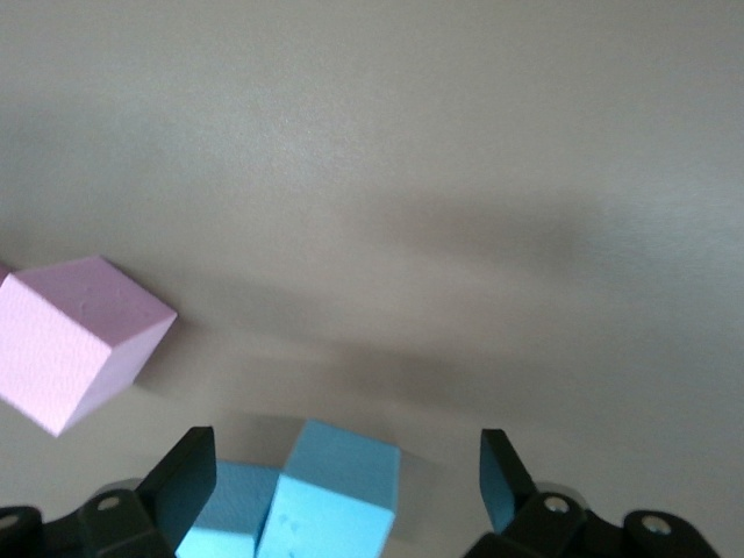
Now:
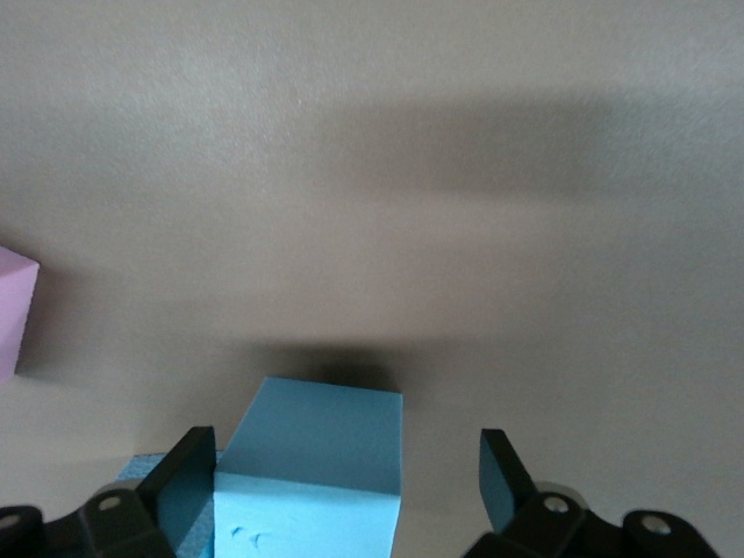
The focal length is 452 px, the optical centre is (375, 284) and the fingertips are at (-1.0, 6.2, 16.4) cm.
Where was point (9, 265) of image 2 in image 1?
[162, 315]
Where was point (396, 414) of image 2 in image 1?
[394, 459]
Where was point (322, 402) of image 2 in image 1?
[347, 441]
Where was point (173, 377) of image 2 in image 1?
[244, 406]
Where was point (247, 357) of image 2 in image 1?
[299, 399]
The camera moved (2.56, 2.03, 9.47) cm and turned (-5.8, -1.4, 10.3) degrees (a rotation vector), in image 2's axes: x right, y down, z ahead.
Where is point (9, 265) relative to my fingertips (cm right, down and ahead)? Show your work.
In image 1: (162, 315)
Lens distortion: small
Corrected for the turn = (162, 315) rotated by (5.8, 1.4, -10.3) degrees = (181, 305)
Parallax in x = 181 - 9 = 172 px
Pixels from centre = 181 - 375 = -194 px
Depth = (focal length * move right - pixels from centre * move ahead) / parallax = (452 * 2.56 - (-194) * 9.47) / 172 = (1157.12 - (-1837.18)) / 172 = 2994.3 / 172 = 17.4 cm
Right of the camera: about -14.3 cm
Down from the camera: about -0.7 cm
From the fingertips = (right, down, depth) - fingertips = (-14.3, -0.7, 17.4) - (-1.0, 6.2, 16.4) = (-13.3, -6.9, 1.0) cm
Would the fingertips close on that exact spot? no
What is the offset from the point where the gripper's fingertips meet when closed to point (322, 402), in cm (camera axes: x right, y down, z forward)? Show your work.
In image 1: (347, 441)
Lens distortion: small
Corrected for the turn = (347, 441) rotated by (5.8, 1.4, -10.3) degrees = (382, 393)
Parallax in x = 382 - 322 = 60 px
Pixels from centre = 382 - 375 = 7 px
Depth = (focal length * move right - pixels from centre * move ahead) / parallax = (452 * 2.56 - 7 * 9.47) / 60 = (1157.12 - 66.29) / 60 = 1090.83 / 60 = 18.2 cm
Right of the camera = (x - centre x) * depth / focal length = (322 - 375) * 18.2 / 452 = -2.1 cm
Down from the camera = (y - centre y) * depth / focal length = (402 - 284) * 18.2 / 452 = 4.8 cm
From the fingertips = (right, down, depth) - fingertips = (-2.1, 4.8, 18.2) - (-1.0, 6.2, 16.4) = (-1.1, -1.4, 1.8) cm
Would the fingertips close on that exact spot? no
